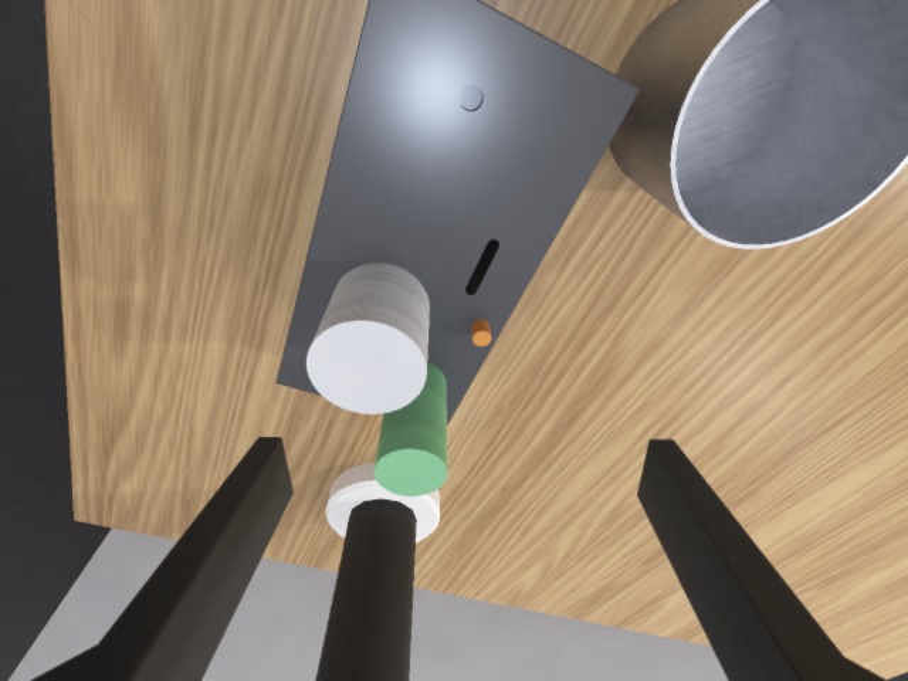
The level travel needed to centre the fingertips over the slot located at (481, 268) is 1.2 centimetres.
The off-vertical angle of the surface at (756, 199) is 1 degree.
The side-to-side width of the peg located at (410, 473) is 2.8 centimetres.
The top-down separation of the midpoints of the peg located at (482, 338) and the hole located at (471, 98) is 8.8 centimetres.
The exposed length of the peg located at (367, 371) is 4.3 centimetres.
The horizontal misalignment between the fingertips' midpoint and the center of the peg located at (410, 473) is 6.2 centimetres.
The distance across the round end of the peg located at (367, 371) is 4.0 centimetres.
